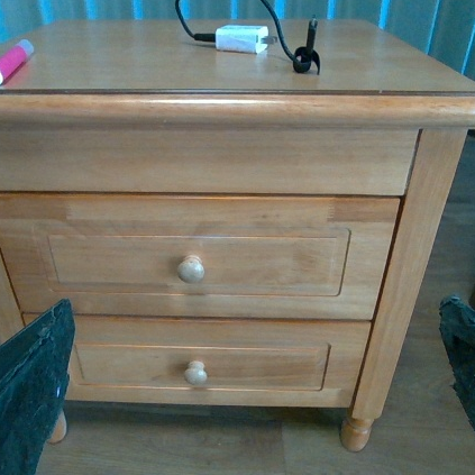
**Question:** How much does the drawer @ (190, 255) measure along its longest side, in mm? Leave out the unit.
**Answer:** 367

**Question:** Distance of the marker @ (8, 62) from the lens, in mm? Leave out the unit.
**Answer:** 383

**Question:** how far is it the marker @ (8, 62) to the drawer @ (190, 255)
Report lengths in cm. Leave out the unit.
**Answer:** 23.4

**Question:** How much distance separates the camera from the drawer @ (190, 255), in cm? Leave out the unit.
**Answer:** 42.3

